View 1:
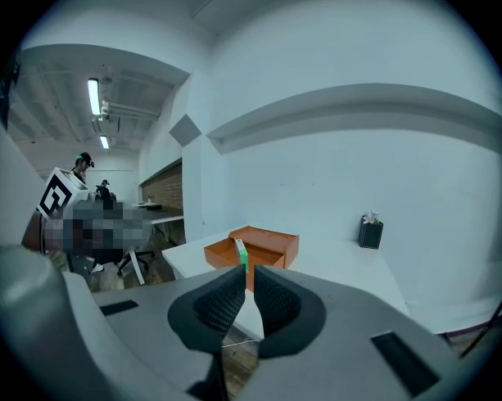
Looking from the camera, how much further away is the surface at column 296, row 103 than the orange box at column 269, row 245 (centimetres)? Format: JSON {"estimate_cm": 18.5}
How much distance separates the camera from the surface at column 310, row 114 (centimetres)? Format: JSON {"estimate_cm": 69.7}
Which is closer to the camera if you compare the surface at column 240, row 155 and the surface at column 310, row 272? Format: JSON {"estimate": "surface at column 310, row 272"}
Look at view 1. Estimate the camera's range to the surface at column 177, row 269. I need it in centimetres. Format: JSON {"estimate_cm": 39.1}
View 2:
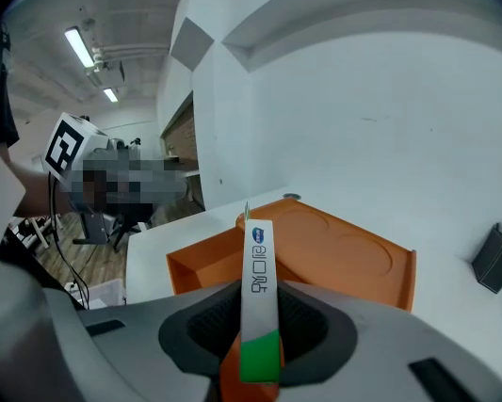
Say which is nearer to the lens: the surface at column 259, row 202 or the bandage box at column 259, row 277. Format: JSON {"estimate": "bandage box at column 259, row 277"}
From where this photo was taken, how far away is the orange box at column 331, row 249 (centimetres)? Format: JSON {"estimate_cm": 19.7}
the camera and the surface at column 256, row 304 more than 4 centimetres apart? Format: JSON {"estimate": true}
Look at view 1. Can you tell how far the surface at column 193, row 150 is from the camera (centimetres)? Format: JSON {"estimate_cm": 115.7}
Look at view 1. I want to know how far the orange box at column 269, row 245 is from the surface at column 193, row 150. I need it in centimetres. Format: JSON {"estimate_cm": 118.7}
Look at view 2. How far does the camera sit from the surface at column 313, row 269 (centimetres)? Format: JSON {"estimate_cm": 16.7}
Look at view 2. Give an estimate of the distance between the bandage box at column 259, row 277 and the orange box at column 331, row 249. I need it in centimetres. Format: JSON {"estimate_cm": 16.0}
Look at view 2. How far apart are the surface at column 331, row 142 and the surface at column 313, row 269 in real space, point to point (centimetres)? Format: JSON {"estimate_cm": 49.5}
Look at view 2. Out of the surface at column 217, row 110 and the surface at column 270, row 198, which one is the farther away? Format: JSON {"estimate": "surface at column 217, row 110"}
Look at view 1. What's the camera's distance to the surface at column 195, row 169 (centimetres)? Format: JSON {"estimate_cm": 114.4}
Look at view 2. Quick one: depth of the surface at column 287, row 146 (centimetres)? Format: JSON {"estimate_cm": 65.1}
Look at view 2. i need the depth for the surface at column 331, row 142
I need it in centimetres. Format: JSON {"estimate_cm": 47.8}
